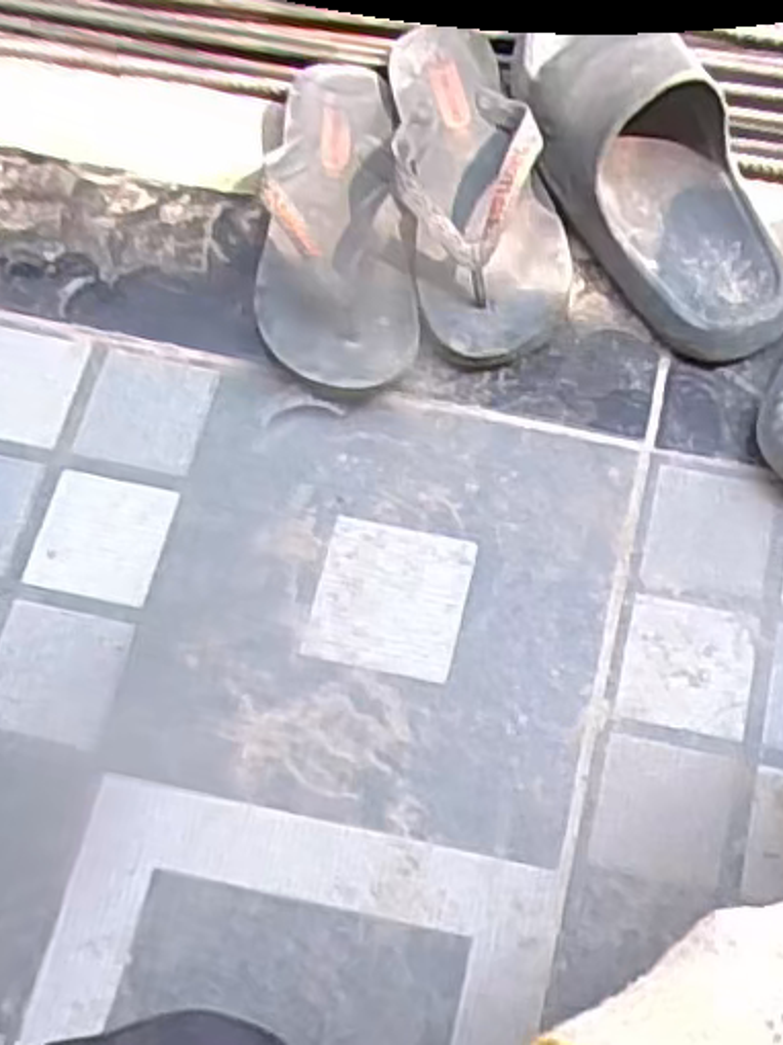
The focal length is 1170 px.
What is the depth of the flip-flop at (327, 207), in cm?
72.7
